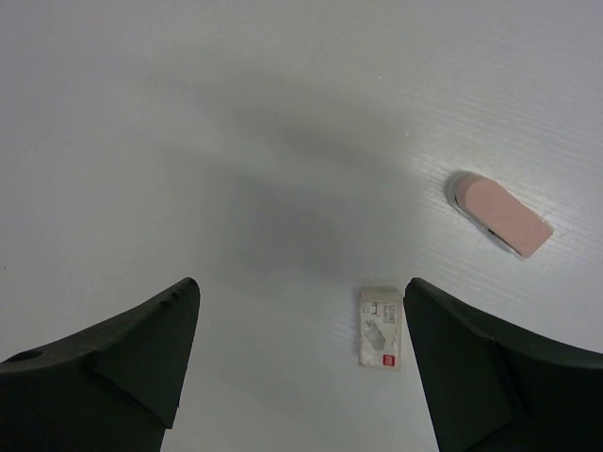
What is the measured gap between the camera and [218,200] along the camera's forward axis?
11.10 inches

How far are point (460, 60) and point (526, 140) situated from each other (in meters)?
0.066

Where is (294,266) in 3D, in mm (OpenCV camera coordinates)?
(-9, 28, 279)

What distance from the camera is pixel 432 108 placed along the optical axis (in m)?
0.243

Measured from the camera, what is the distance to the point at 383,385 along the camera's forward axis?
0.281 metres

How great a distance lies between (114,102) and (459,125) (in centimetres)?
25.5

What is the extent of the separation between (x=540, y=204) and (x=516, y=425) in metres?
0.210

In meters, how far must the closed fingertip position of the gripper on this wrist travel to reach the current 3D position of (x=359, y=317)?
0.127

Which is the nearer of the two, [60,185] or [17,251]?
[60,185]

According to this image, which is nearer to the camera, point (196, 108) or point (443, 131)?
point (443, 131)

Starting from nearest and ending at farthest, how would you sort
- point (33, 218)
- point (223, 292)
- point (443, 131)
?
point (443, 131)
point (223, 292)
point (33, 218)

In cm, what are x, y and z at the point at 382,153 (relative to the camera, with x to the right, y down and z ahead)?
(5.2, -5.1, 25.4)

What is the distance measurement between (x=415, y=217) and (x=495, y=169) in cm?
6.0

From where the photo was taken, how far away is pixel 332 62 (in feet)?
0.820

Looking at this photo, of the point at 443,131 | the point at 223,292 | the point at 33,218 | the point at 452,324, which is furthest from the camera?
the point at 33,218

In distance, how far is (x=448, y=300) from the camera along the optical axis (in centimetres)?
11.3

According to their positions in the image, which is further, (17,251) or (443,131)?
(17,251)

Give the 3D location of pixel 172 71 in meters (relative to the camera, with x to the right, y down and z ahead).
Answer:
(-0.099, -0.117, 0.272)

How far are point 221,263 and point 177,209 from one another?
0.055 metres

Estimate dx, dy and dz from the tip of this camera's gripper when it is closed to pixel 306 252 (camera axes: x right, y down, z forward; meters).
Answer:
(0.002, -0.005, 0.127)

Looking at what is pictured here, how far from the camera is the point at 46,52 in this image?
290mm

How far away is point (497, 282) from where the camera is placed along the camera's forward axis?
253 mm

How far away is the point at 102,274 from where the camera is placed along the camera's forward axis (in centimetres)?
31.4

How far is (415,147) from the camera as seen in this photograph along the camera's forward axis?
0.249m

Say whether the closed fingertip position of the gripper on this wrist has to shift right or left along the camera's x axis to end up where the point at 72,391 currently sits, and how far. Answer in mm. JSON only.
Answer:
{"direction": "left", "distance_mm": 41}

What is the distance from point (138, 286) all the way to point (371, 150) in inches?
8.60

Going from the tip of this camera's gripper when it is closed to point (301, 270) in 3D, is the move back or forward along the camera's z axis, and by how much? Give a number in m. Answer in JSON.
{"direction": "forward", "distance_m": 0.130}
